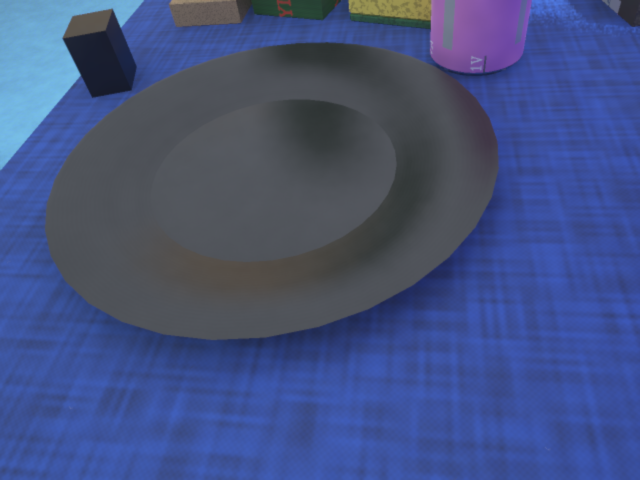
which one closer to camera, the plate at (271, 190) or the block at (100, 52)? Tell me briefly.

The plate is closest.

Need depth of the point at (395, 252) from the camera. Round it. Tell me briefly.

I'd estimate 25cm.

Which is nearer to us in this shot, the point at (23, 335) or the point at (28, 111)? Tell me briefly.

The point at (23, 335) is closer.

